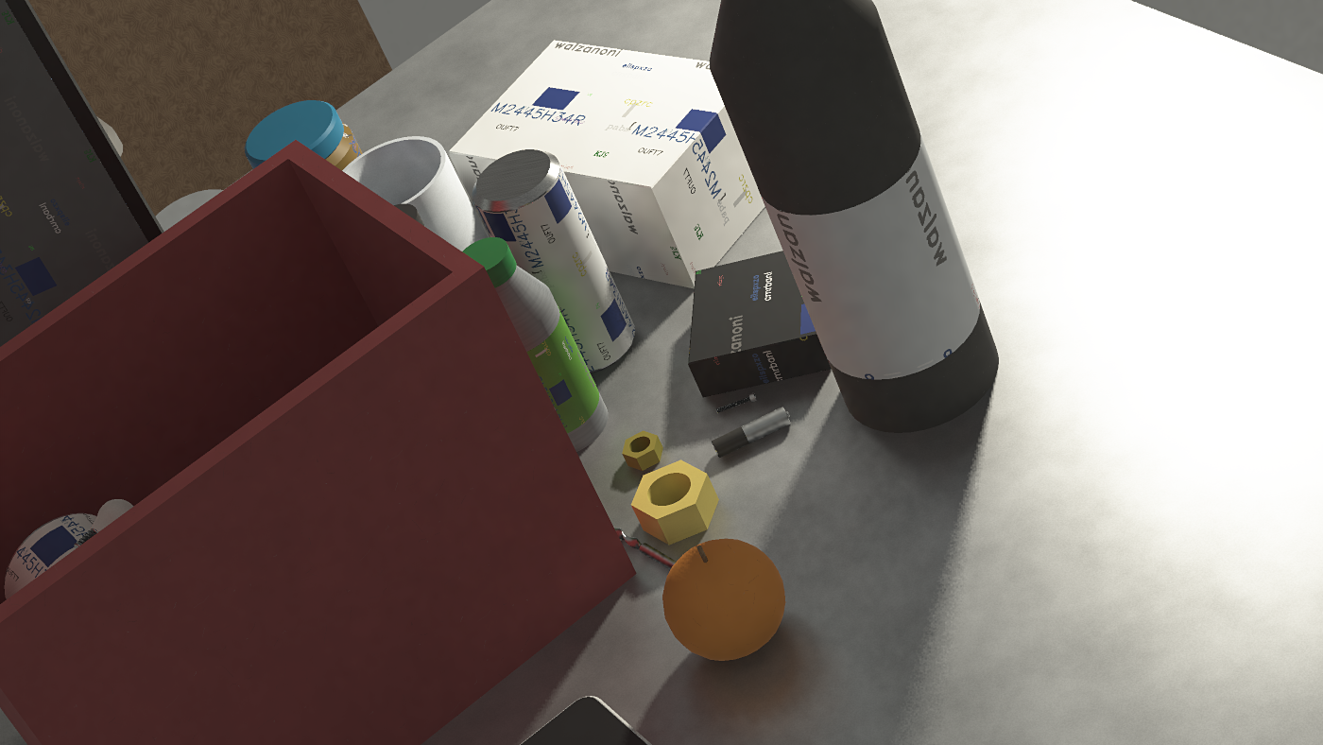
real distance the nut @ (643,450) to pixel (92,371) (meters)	0.31
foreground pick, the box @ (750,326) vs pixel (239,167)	box @ (750,326)
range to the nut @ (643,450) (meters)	1.53
